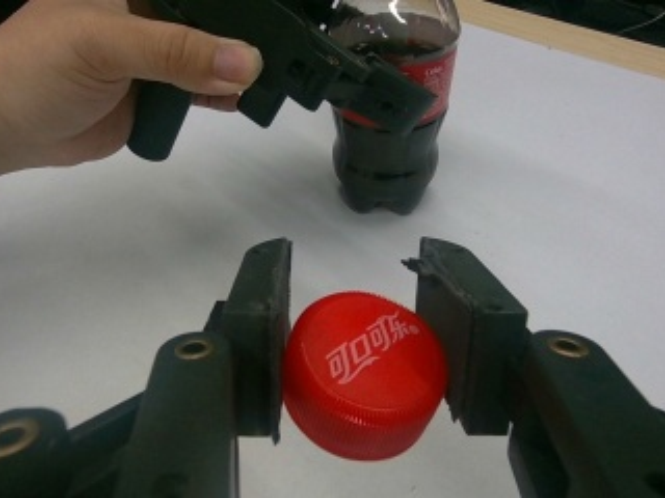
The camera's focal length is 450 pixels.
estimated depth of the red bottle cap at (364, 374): 8 cm
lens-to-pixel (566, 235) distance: 26 cm
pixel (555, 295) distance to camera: 23 cm
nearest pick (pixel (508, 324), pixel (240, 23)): pixel (508, 324)
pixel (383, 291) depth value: 24 cm
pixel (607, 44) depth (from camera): 43 cm
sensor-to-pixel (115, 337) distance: 23 cm
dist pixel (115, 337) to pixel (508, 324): 21 cm
